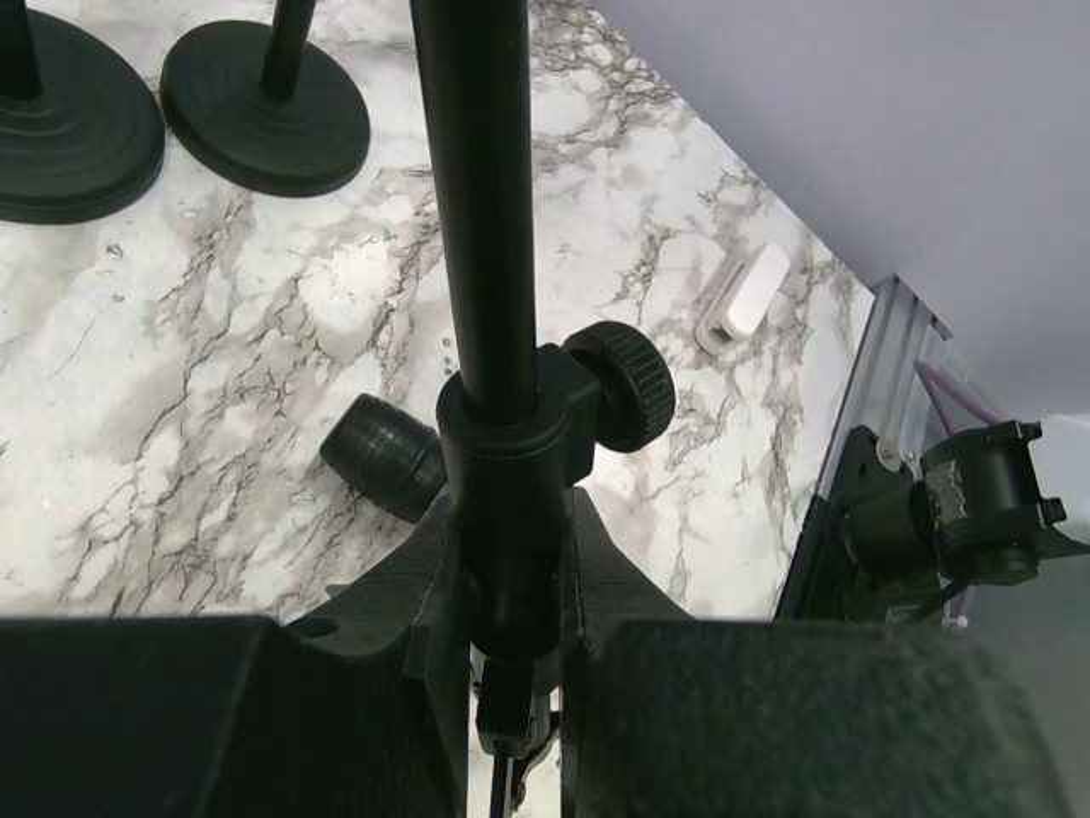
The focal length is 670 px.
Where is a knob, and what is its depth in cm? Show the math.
Location: (631, 370)
Opposite edges: (603, 321), (646, 443)
Apparent size = sqrt((646 - 603)**2 + (443 - 321)**2) = 129 px
True size ~ 2.1 cm
Depth = focal length * true size / apparent size = 670 * 2.1 / 129 = 10.9 cm
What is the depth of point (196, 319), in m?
0.320
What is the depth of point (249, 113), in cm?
35.4
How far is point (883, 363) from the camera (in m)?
0.608
